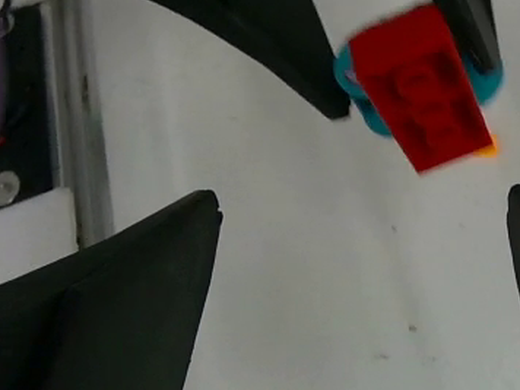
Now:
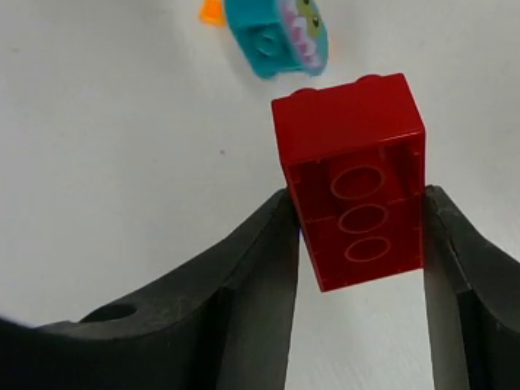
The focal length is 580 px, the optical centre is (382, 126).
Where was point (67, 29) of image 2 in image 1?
[278, 106]
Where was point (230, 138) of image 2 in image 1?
[403, 217]
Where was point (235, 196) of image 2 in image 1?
[403, 270]
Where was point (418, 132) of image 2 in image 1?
moved
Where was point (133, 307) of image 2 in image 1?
on the gripper
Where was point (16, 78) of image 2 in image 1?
[233, 141]
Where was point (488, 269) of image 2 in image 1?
on the gripper
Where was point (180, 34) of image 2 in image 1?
hidden
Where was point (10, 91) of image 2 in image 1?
[227, 152]
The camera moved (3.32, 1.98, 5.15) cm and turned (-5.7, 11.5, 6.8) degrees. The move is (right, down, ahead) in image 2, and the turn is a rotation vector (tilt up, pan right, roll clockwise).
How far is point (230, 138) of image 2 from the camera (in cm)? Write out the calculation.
Match in image 1: (403, 217)
Lens distortion: small
Corrected for the turn = (403, 217) rotated by (5.7, -11.5, -6.8) degrees = (294, 163)
Parallax in x = 294 - 230 = 64 px
Pixels from centre = 294 - 382 = -88 px
Depth = (focal length · move right - pixels from centre · move ahead) / parallax = (580 · 3.32 - (-88) · 5.15) / 64 = (1925.6 - (-453.2)) / 64 = 2378.8 / 64 = 37.2 cm
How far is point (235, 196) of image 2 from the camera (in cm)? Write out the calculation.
Match in image 1: (403, 270)
Lens distortion: small
Corrected for the turn = (403, 270) rotated by (5.7, -11.5, -6.8) degrees = (300, 215)
Parallax in x = 300 - 235 = 65 px
Pixels from centre = 300 - 382 = -82 px
Depth = (focal length · move right - pixels from centre · move ahead) / parallax = (580 · 3.32 - (-82) · 5.15) / 65 = (1925.6 - (-422.3)) / 65 = 2347.9 / 65 = 36.1 cm
